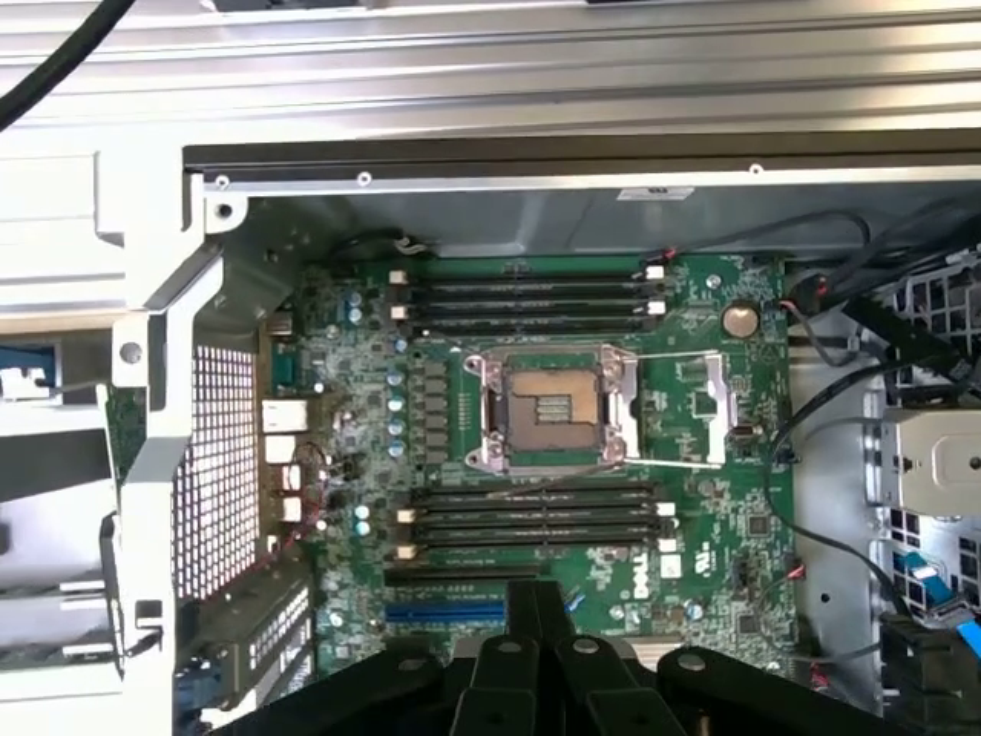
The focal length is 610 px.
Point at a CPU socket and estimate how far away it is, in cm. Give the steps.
Pixel: (557, 417)
Endpoints: (482, 411), (629, 409)
Size in the image = √((629 - 482)² + (411 - 409)²) = 147 px
Real size ≈ 8.5 cm
Depth = focal length · real size / size in the image = 610 · 8.5 / 147 = 35.3 cm
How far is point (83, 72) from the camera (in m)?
0.384
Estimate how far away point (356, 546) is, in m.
0.355
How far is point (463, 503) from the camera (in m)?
0.354
